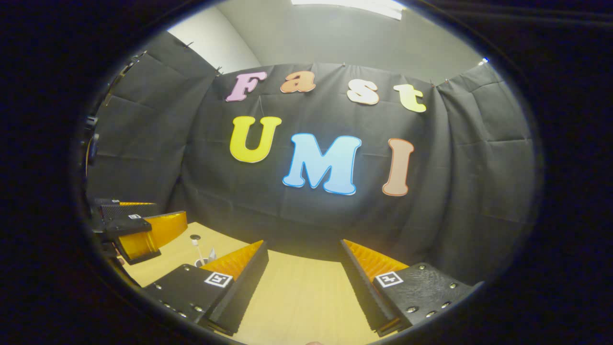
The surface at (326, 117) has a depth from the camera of 677 mm.
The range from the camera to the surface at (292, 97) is 727 mm.
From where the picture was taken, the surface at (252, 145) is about 743 mm away.
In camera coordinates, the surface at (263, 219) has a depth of 690 mm.
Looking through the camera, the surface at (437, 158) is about 536 mm away.
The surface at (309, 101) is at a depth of 703 mm.
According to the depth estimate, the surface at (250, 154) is 740 mm from the camera.
